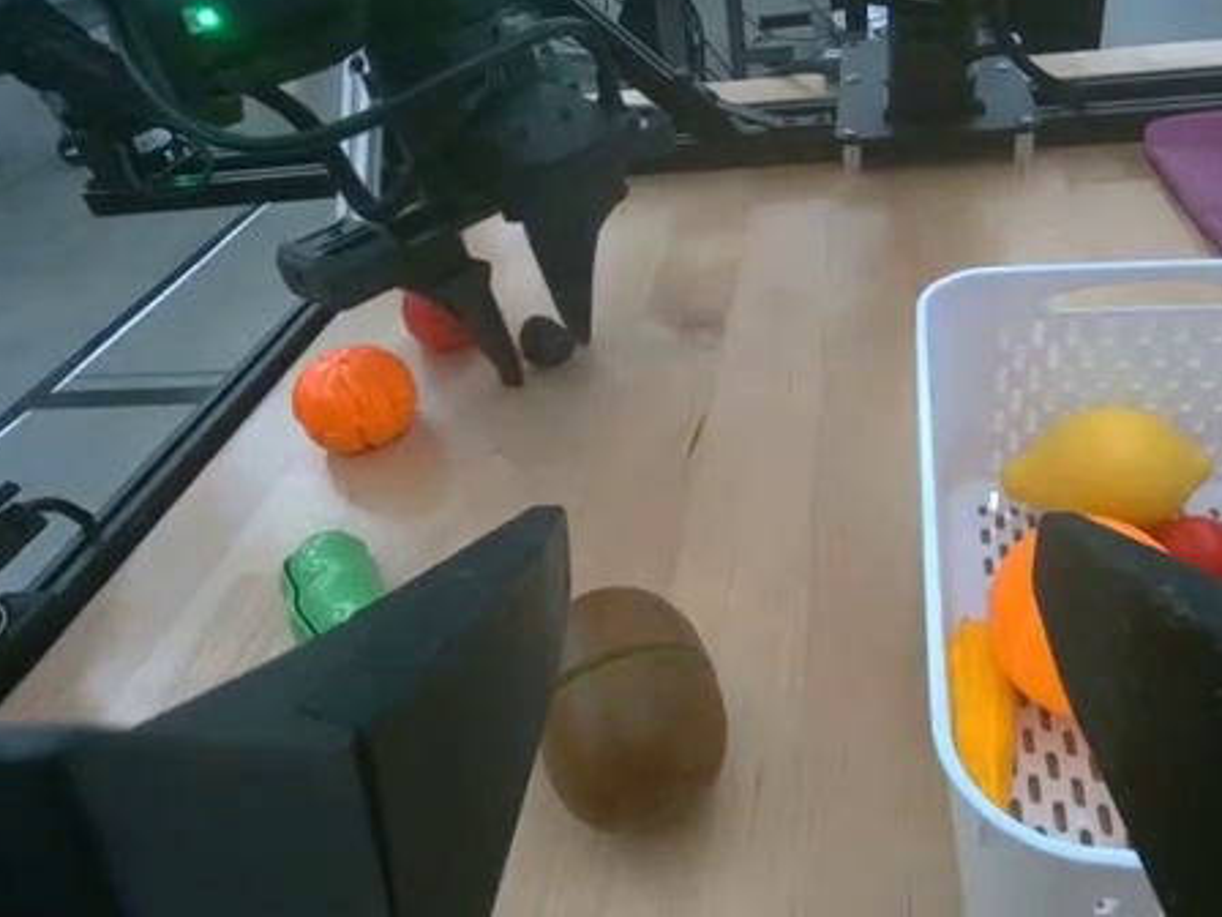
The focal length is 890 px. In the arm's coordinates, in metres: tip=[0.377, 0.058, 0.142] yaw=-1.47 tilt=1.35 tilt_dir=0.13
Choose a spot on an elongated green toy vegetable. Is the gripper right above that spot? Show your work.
Elongated green toy vegetable: pixel (334, 585)
Spot straight below the gripper: below the picture
Offset right in the picture ≈ -0.153 m
Offset up in the picture ≈ 0.133 m
Picture right, in the arm's axes = (cos(yaw), sin(yaw)) = (cos(-1.47), sin(-1.47)) = (0.101, -0.995)
Picture up, in the arm's axes = (-sin(yaw), cos(yaw)) = (0.995, 0.101)
Move = offset right · picture right + offset up · picture up = -0.153 · (0.101, -0.995) + 0.133 · (0.995, 0.101) = (0.117, 0.166) m
Goal = tip + move = (0.377, 0.058) + (0.117, 0.166) = (0.494, 0.224) m
Distance to move = √(0.117² + 0.166²) = 0.203 m
Lined up (within 0.02 m)? 0.203 ≥ 0.02, so no
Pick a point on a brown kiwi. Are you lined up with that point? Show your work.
Brown kiwi: pixel (639, 708)
Spot straight below the gripper: below the picture
Offset right in the picture ≈ -0.044 m
Offset up in the picture ≈ 0.068 m
Picture right, in the arm's axes = (cos(yaw), sin(yaw)) = (cos(-1.47), sin(-1.47)) = (0.101, -0.995)
Picture up, in the arm's axes = (-sin(yaw), cos(yaw)) = (0.995, 0.101)
Move = offset right · picture right + offset up · picture up = -0.044 · (0.101, -0.995) + 0.068 · (0.995, 0.101) = (0.063, 0.051) m
Goal = tip + move = (0.377, 0.058) + (0.063, 0.051) = (0.440, 0.109) m
Distance to move = √(0.063² + 0.051²) = 0.081 m
Lined up (within 0.02 m)? 0.081 ≥ 0.02, so no
